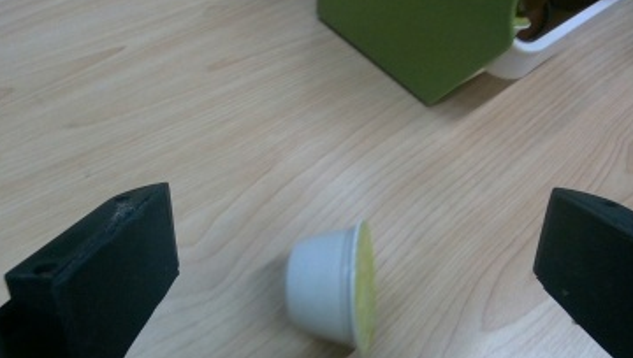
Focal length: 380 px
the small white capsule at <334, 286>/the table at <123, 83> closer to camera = small white capsule
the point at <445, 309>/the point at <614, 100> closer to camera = point at <445, 309>
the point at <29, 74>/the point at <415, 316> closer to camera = point at <415, 316>
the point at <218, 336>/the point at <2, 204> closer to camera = point at <218, 336>
